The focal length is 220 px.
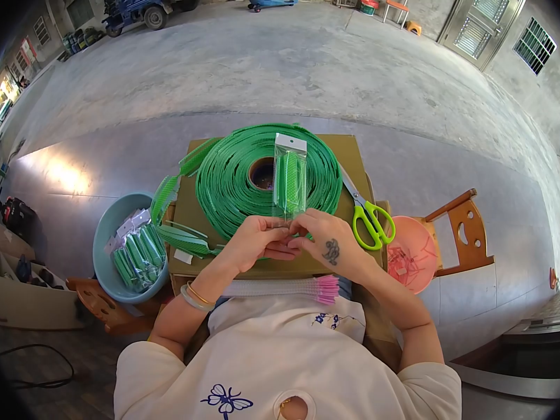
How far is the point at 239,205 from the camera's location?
40.1 cm

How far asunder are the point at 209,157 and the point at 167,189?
0.128 metres

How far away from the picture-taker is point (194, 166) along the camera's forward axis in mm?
479

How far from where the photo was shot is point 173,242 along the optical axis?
415mm

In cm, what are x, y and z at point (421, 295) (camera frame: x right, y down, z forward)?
(68.7, 42.2, 82.3)

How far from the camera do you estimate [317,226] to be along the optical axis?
28.5cm

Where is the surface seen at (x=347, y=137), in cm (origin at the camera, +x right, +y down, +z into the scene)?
(18.1, -19.6, 53.5)

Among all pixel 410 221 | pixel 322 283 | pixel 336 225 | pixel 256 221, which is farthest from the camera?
pixel 410 221

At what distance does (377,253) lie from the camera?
1.355ft

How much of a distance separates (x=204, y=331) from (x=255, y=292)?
0.496 feet

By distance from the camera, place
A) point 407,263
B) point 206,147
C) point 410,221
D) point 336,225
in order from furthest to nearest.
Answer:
point 410,221 → point 407,263 → point 206,147 → point 336,225

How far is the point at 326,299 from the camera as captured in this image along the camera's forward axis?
0.369 metres

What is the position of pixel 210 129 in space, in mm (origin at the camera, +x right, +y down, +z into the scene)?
(-409, -466, 1148)

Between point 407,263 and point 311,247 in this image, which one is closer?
point 311,247

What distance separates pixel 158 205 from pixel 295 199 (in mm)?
302

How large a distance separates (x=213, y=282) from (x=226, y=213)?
14.4 centimetres

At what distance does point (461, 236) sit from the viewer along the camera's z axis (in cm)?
50.3

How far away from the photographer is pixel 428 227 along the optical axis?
658 millimetres

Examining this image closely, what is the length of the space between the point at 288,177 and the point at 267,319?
250 mm

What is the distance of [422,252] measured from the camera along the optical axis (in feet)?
1.960

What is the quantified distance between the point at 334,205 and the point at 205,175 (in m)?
0.266

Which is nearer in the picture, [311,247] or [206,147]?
[311,247]
